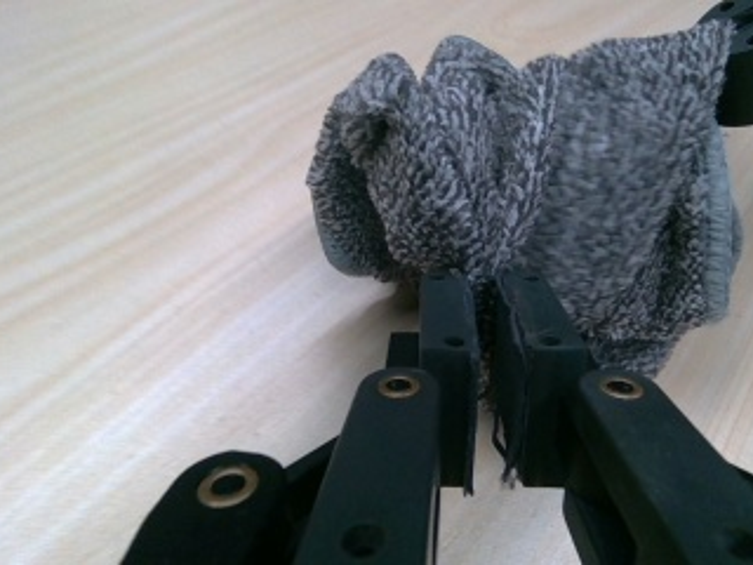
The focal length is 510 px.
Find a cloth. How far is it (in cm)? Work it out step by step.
Position in the image: (525, 177)
Edges: (314, 206), (731, 196)
Apparent span = sqrt((731 - 314)^2 + (206 - 196)^2) = 417 px
Actual span: about 9.9 cm
Depth = focal length * actual span / apparent span = 510 * 9.9 / 417 = 12.1 cm
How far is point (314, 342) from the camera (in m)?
0.151
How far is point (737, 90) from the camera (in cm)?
12.2
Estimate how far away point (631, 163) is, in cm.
11.8
